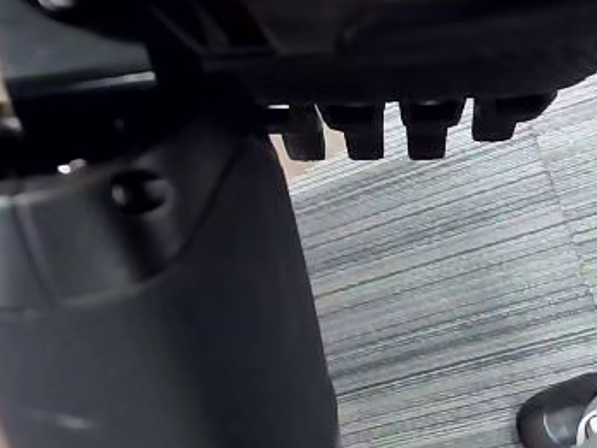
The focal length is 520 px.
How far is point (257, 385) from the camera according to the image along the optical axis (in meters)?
0.068

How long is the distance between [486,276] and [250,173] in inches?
20.76

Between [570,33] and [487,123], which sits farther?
[487,123]

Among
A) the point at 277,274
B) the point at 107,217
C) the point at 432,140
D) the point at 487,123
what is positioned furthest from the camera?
the point at 432,140

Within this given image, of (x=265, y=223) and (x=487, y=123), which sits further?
(x=487, y=123)

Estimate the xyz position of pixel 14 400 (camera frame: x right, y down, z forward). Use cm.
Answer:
(-3.1, 2.0, 6.2)

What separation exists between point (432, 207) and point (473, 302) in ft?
0.387

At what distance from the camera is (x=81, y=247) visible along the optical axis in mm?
54

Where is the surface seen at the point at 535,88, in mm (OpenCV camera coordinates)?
(35, -20, 71)

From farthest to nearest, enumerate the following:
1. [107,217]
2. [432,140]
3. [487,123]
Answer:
[432,140] > [487,123] > [107,217]

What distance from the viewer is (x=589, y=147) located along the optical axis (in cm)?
52.9

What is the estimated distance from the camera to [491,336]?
53.2 cm

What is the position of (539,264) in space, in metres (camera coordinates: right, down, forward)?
(0.258, 0.044, 0.526)

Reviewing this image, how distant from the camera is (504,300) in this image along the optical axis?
53.4cm

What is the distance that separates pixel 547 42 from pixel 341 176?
1.912ft

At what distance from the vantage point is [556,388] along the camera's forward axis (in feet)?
1.630

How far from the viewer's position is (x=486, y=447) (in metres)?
0.514

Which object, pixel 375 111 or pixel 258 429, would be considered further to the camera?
pixel 375 111

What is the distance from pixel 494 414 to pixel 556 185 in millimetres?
254

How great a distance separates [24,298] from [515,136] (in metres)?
0.587

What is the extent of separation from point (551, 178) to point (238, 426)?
0.557 metres

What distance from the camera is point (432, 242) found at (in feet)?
1.896

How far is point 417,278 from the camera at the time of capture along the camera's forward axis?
57.6cm
